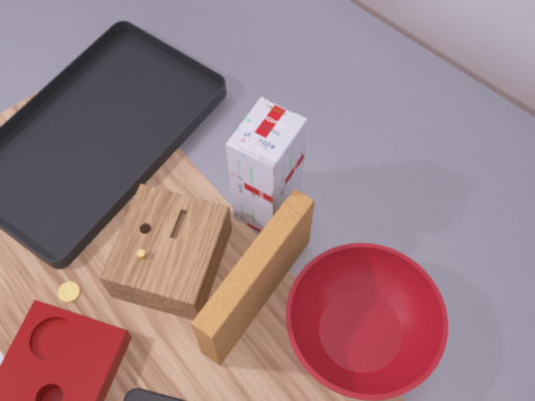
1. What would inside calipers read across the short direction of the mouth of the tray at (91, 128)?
14.3 cm
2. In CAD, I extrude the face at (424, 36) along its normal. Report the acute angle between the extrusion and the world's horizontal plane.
0°
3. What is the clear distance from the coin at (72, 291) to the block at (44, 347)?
1.0 cm
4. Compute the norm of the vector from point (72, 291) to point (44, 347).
5.4 cm
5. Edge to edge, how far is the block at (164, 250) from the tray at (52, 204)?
2.0 cm
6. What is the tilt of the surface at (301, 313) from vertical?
36°
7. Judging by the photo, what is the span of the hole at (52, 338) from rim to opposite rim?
3.6 cm
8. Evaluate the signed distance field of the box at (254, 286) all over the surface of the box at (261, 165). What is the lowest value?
1.0 cm
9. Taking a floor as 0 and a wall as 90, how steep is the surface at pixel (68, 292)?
0°
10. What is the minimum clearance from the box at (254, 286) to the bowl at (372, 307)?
1.6 cm
